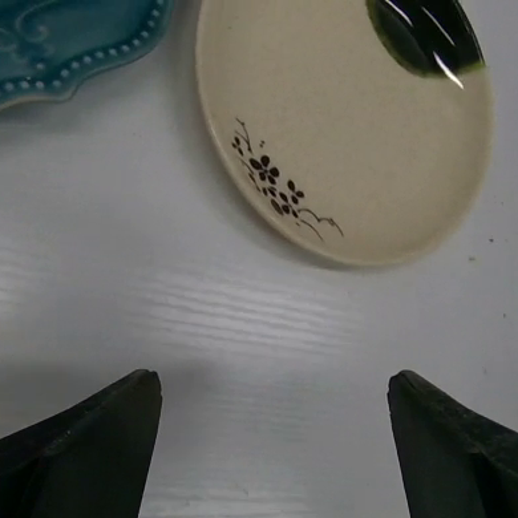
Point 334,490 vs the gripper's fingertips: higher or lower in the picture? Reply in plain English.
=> In the picture, point 334,490 appears lower than the gripper's fingertips.
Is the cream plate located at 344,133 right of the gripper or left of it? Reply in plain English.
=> Right, that's it.
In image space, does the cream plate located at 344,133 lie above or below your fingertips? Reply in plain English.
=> The cream plate located at 344,133 appears above the fingertips in the photo.
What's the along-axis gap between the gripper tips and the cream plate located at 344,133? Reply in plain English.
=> Approximately 0.134m.
